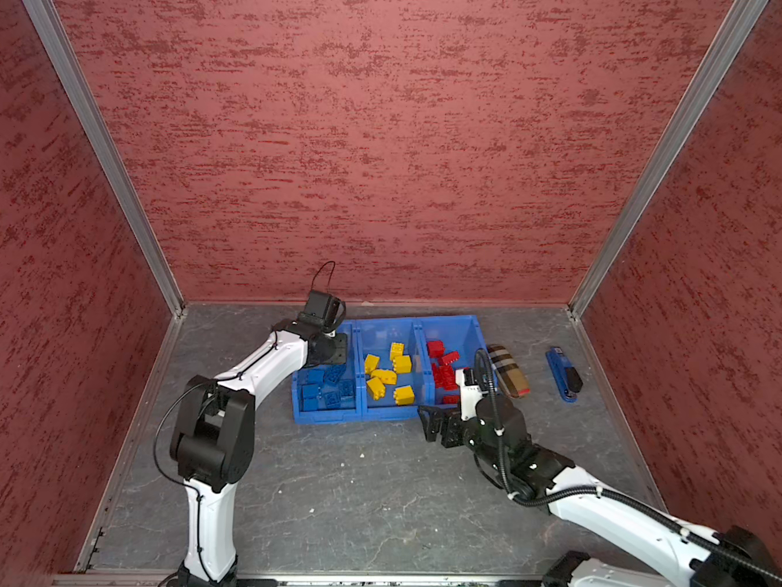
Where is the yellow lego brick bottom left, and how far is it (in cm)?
(405, 395), 100.8 cm
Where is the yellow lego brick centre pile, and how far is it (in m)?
(401, 364), 1.065 m
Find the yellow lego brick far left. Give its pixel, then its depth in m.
(386, 376), 1.052 m
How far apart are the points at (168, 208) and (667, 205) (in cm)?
115.1
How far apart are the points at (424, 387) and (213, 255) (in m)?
0.672
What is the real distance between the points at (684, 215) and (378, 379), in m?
0.741
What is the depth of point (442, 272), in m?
1.164
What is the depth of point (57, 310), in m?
0.782
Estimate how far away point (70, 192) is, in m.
0.817
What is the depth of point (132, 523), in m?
0.852
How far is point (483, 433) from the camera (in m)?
0.648
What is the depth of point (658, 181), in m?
0.937
